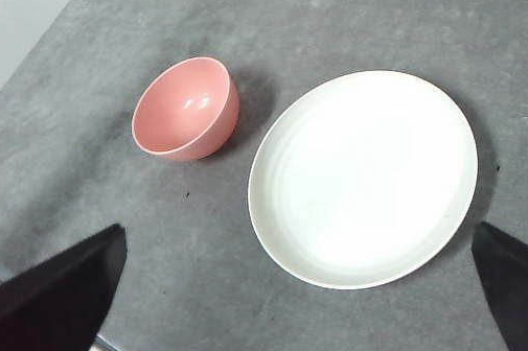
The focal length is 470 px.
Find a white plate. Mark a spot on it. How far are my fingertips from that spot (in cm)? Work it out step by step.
Where the fingertips would meet: at (302, 238), depth: about 12.3 cm
White plate: at (364, 176), depth: about 41.5 cm
Forward = object depth - fingertip depth = 41.5 - 12.3 = 29.2 cm
Right of the fingertips: about 5.6 cm
Down from the fingertips: about 1.5 cm
Straight-line distance = sqrt(forward^2 + right^2 + down^2) = sqrt(29.2^2 + 5.6^2 + 1.5^2) = 29.8 cm
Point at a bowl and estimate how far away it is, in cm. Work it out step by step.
Pixel: (184, 116)
Edges: (149, 151), (228, 72)
Span in pixels = sqrt((228 - 149)^2 + (151 - 72)^2) = 112 px
Actual span: about 11.7 cm
Depth = focal length * actual span / span in pixels = 470 * 11.7 / 112 = 49.1 cm
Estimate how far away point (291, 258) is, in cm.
39.0
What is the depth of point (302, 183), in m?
0.44
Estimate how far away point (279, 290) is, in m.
0.40
